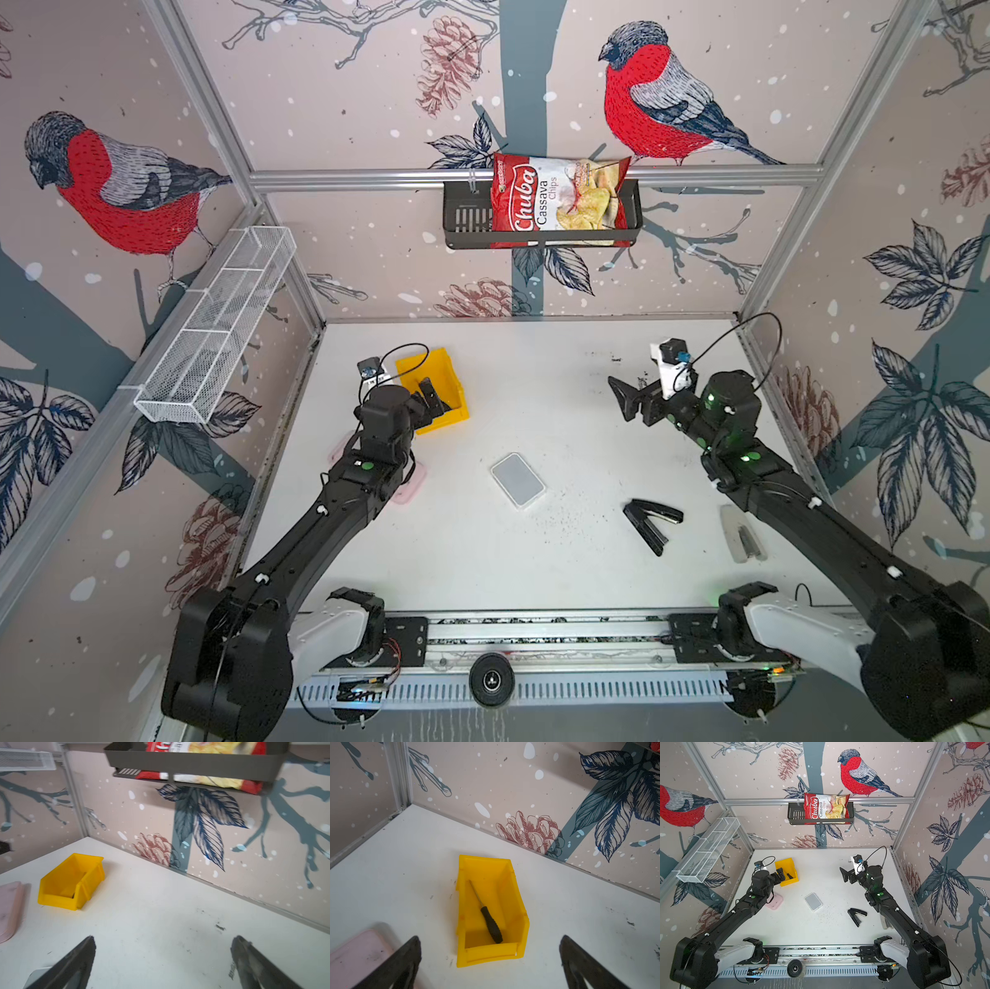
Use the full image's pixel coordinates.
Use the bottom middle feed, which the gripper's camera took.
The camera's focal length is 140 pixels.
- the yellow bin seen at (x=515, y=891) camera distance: 11.0 in
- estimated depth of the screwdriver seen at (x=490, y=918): 11.5 in
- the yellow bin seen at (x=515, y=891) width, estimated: 4.8 in
